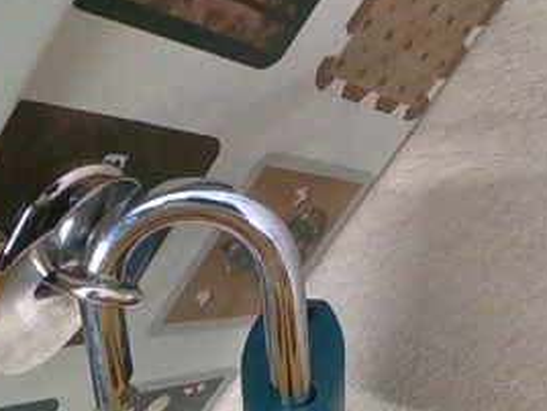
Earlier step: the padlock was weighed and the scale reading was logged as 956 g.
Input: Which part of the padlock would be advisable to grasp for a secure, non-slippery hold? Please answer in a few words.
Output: Its body, rather than the smooth shackle.
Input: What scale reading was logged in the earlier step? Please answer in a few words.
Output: 956 g
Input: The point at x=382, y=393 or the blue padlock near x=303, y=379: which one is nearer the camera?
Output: blue padlock near x=303, y=379
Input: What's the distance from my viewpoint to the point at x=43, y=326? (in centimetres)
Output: 8.4
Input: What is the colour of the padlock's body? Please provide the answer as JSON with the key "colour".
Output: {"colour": "teal"}
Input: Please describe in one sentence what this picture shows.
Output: The picture shows a close-up of a padlock with a shiny metal shackle beside another shiny metal piece, in front of a light surface printed with brown and dark pictures and a plain, textured pale area.
